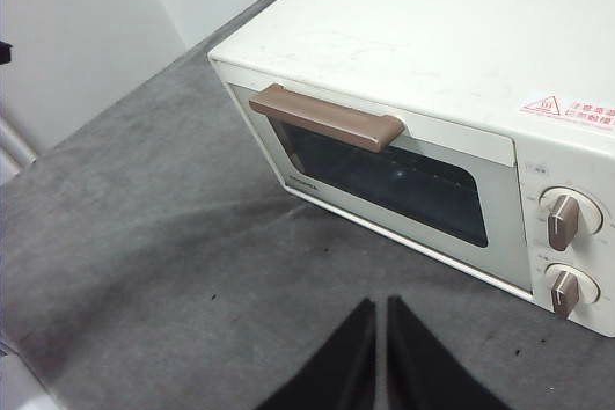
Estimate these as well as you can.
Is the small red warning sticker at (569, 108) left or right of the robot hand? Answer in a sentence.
Measured against the claw, the small red warning sticker at (569, 108) lies right.
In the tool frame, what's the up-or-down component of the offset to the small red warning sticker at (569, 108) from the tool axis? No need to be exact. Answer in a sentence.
In the end effector frame, the vertical misalignment between the approach axis and the small red warning sticker at (569, 108) is 0.01 meters up.
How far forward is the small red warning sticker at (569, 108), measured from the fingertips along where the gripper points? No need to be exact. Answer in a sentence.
Only counting the approach direction, the small red warning sticker at (569, 108) is forward of the fingertip plane by 0.18 meters.
